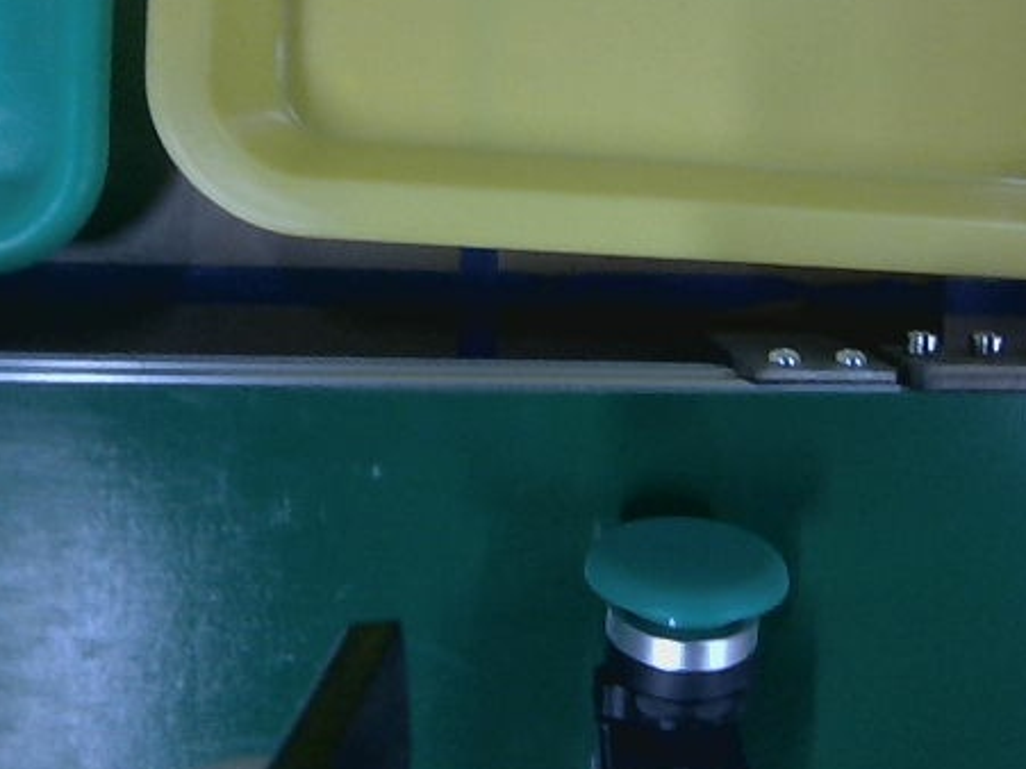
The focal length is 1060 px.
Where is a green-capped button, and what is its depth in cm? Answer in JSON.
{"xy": [674, 574], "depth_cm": 21.0}
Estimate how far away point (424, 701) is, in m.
0.22
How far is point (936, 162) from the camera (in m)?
0.29
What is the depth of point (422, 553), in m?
0.22
